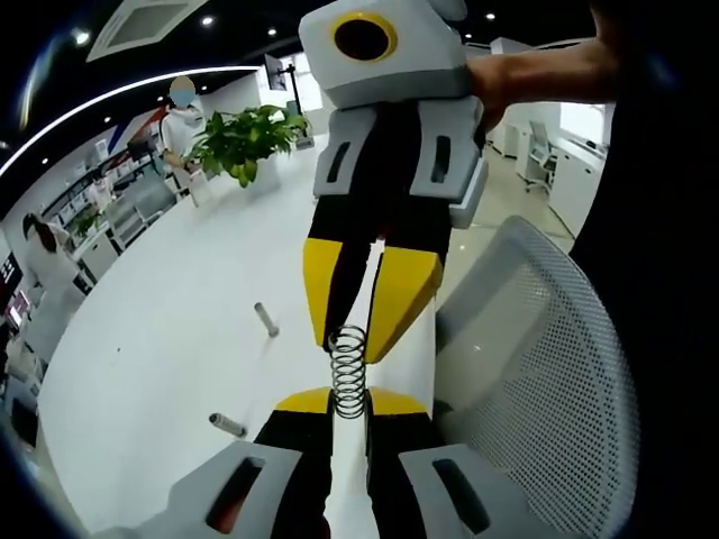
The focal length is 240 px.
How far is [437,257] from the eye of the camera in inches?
3.13

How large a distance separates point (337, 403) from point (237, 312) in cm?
30.5

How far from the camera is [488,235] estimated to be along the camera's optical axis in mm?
1742

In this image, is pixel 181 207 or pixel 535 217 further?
pixel 535 217

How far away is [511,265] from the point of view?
204 mm

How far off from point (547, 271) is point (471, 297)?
0.109m

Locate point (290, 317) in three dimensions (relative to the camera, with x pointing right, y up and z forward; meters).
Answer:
(-0.091, -0.054, 0.334)

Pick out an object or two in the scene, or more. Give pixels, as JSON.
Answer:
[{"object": "grey mesh chair", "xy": [539, 371]}, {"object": "spring", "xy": [349, 371]}]

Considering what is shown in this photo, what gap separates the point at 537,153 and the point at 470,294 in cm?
306.7

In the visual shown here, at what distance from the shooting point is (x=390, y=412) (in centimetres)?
8.0

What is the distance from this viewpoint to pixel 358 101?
10.2cm

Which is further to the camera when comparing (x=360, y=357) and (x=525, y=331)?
(x=525, y=331)

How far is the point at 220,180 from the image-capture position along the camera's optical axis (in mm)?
1086

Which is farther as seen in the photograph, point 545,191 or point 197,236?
point 545,191

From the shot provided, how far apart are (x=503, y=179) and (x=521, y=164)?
0.398 m

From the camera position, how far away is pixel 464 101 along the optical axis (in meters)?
0.080

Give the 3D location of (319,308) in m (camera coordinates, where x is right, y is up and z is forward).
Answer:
(-0.014, -0.012, 0.100)

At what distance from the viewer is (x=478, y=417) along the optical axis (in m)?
0.224
